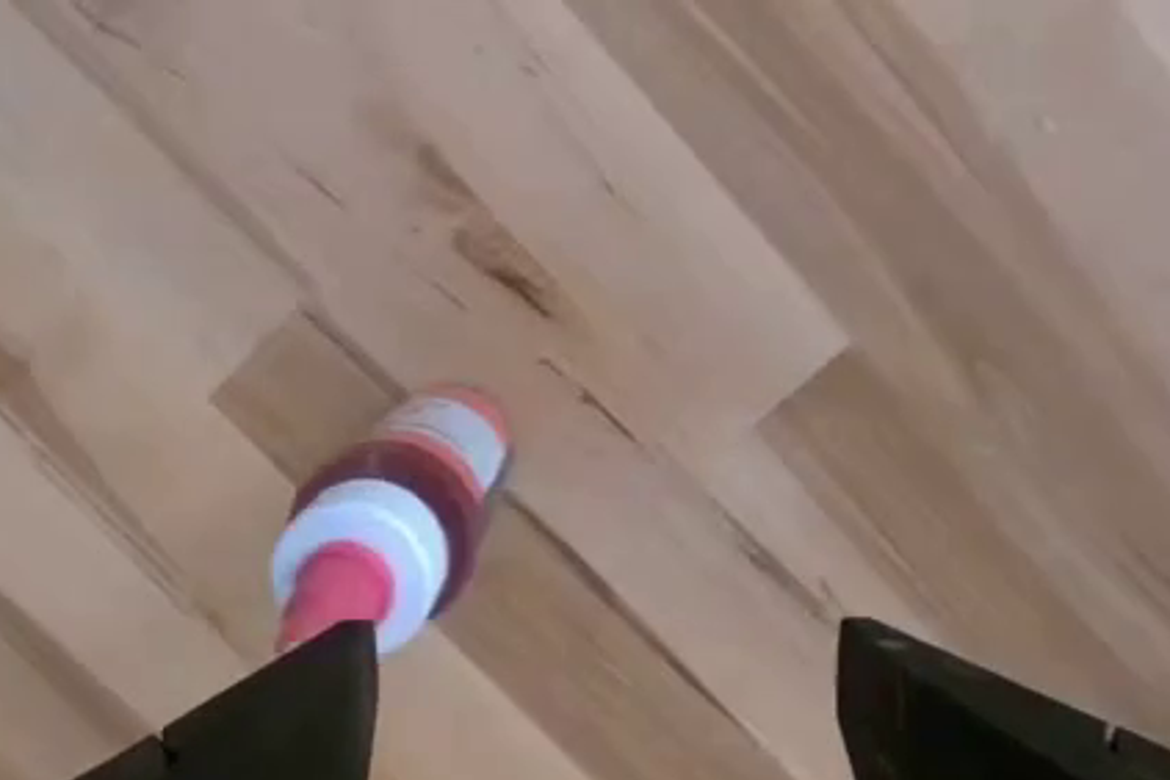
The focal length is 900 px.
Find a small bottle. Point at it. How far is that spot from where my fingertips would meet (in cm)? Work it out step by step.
Where the fingertips would meet: pixel (617, 653), depth ≈ 10.9 cm
Small bottle: pixel (372, 557), depth ≈ 14.2 cm
Ahead = object depth − fingertip depth = 14.2 − 10.9 = 3.3 cm
Right of the fingertips ≈ -3.6 cm
Down from the fingertips ≈ -0.9 cm
Straight-line distance = √(ahead² + right² + down²) = √(3.3² + (-3.6)² + (-0.9)²) = 5.0 cm
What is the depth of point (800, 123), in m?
0.206
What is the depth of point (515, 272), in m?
0.220
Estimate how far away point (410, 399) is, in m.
0.231
